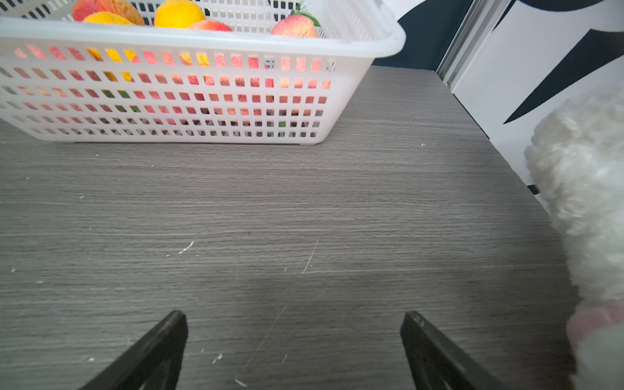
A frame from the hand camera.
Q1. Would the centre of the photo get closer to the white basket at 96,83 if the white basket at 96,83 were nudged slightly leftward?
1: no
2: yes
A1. 1: no

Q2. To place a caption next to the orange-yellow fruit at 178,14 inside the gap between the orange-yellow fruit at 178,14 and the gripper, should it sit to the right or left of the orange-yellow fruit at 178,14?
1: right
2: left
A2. 1: right

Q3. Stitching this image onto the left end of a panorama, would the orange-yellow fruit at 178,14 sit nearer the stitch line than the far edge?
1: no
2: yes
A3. 1: no

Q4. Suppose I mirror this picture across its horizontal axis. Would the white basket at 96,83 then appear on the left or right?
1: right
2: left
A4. 2: left

